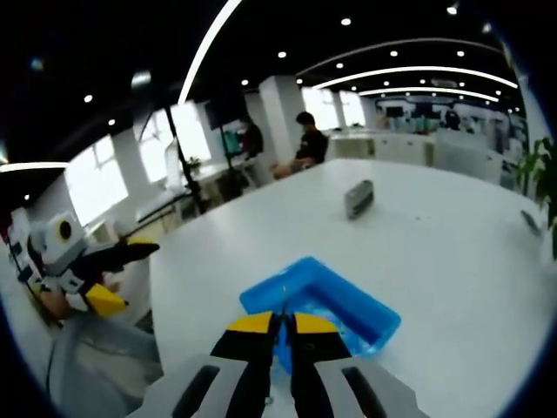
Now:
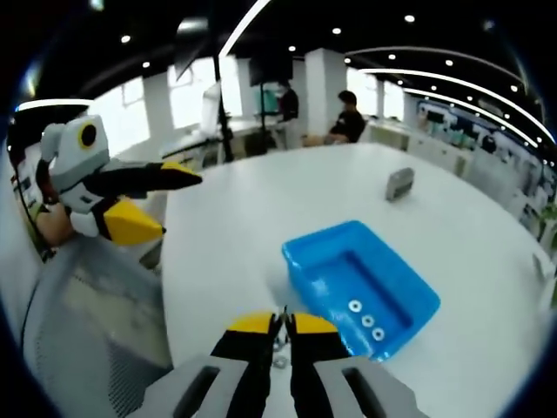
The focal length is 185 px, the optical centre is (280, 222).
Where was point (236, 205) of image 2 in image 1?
[208, 259]
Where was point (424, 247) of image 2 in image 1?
[391, 257]
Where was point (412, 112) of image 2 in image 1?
[372, 114]
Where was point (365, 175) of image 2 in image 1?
[327, 198]
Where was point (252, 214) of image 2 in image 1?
[223, 266]
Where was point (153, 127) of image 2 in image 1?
[129, 184]
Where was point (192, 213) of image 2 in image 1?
[172, 273]
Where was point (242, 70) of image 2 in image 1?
[202, 114]
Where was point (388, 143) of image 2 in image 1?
[354, 152]
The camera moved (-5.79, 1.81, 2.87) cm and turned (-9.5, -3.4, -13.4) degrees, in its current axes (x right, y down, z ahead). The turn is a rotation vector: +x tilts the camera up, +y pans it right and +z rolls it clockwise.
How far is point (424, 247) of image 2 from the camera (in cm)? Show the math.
Match in image 1: (391, 257)
Lens distortion: too large to triangulate
Estimated depth ≈ 26.3 cm
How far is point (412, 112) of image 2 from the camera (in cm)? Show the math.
Match in image 1: (372, 114)
Lens distortion: too large to triangulate
Estimated depth ≈ 419.9 cm
